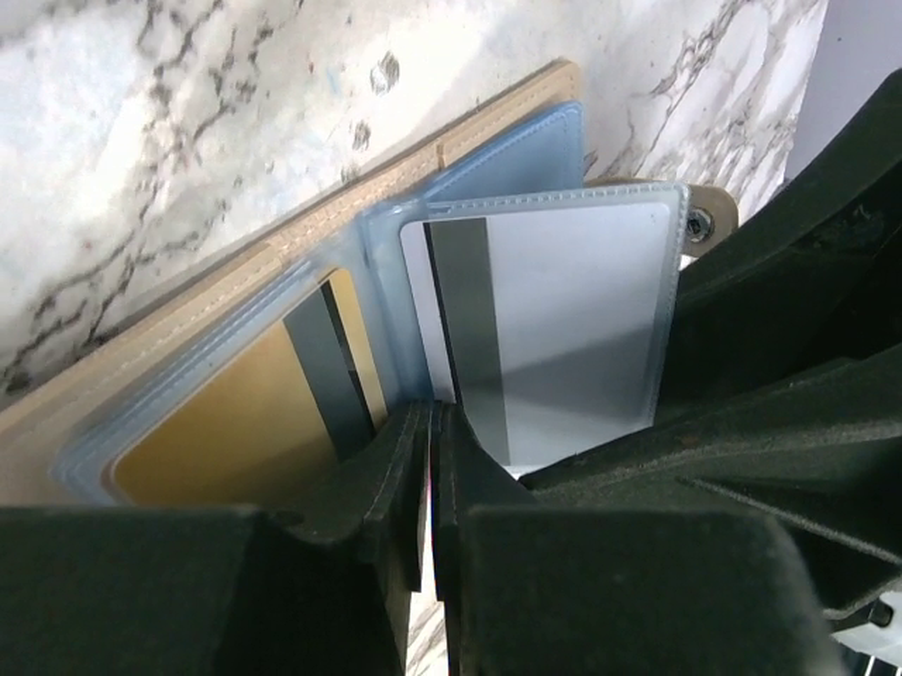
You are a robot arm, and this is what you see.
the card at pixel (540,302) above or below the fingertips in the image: Above.
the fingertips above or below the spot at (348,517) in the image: Above.
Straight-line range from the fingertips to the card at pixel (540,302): 5 centimeters.
